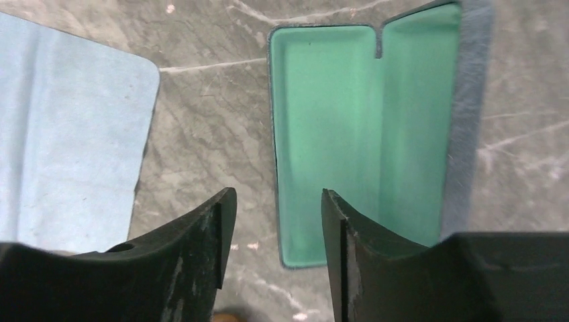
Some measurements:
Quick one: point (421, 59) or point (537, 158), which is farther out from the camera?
point (537, 158)
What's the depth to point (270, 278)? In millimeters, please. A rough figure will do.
226
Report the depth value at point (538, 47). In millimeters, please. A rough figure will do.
208
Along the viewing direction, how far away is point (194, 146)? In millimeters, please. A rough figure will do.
191
